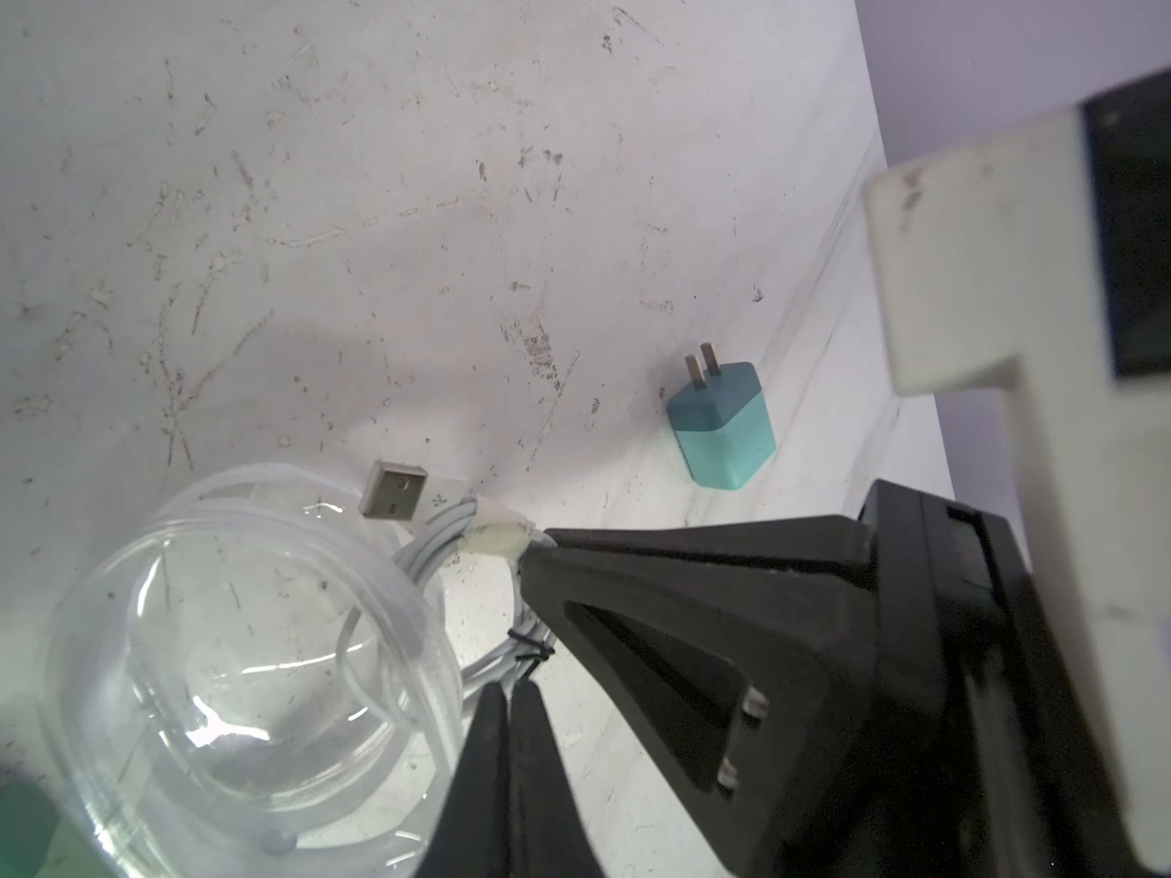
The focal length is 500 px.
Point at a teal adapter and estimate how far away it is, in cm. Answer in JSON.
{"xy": [717, 413], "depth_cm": 22.7}
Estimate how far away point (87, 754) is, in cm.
13.0
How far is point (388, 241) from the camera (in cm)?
17.5
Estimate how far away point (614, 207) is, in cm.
22.9
